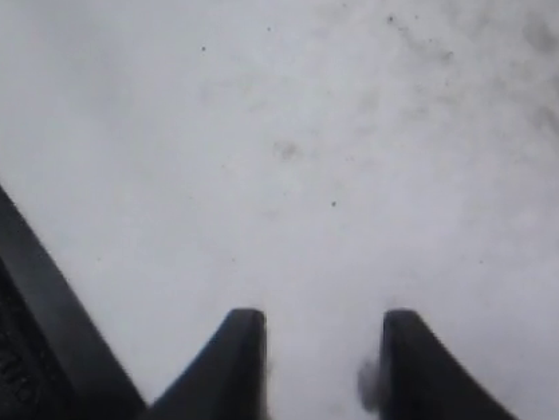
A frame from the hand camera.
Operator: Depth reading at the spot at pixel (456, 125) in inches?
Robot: Roughly 12.3 inches.
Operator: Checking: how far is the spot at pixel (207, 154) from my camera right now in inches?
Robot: Roughly 12.7 inches.
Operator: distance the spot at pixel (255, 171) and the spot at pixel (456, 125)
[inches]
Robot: Roughly 3.9 inches.
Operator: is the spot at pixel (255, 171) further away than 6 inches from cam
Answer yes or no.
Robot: Yes.
